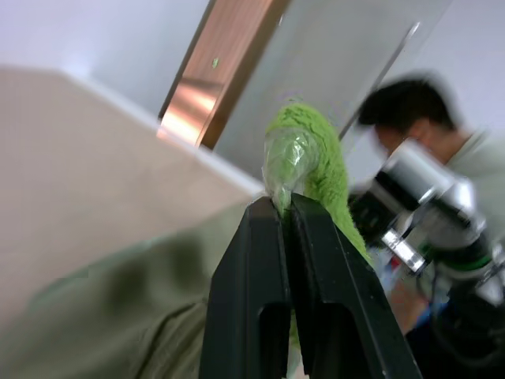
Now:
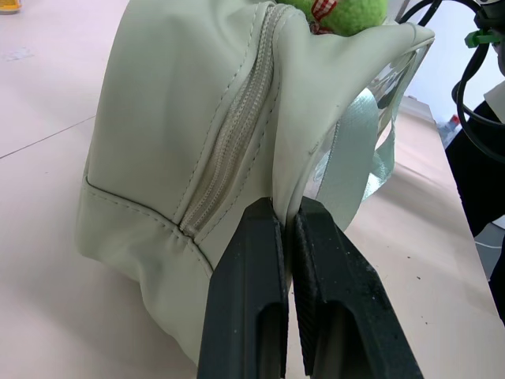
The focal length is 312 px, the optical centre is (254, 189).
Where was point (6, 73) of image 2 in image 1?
out of view
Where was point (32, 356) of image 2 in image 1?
out of view
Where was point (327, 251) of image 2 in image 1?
on the gripper
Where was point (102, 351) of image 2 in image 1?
out of view
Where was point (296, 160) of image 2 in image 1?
out of view
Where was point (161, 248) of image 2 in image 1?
out of view
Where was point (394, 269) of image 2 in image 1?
out of view
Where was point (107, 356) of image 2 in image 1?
out of view
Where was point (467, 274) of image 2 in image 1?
out of view
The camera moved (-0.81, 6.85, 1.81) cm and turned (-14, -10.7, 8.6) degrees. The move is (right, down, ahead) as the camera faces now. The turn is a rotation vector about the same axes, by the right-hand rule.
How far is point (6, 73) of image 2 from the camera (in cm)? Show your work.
Same point in image 1: out of view, so can't triangulate
Depth by eye ≈ 30.4 cm
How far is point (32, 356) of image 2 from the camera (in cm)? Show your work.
Same point in image 1: out of view, so can't triangulate
Depth by eye ≈ 13.3 cm
